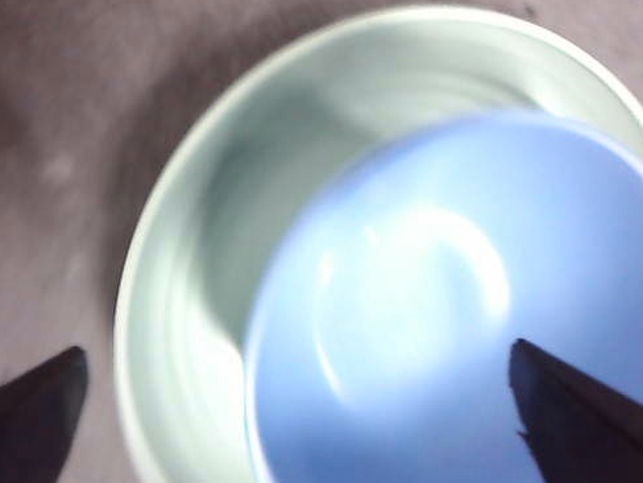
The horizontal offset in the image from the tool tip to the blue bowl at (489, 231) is 2.6 inches right.
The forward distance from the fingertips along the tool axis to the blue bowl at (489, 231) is 3.7 inches.
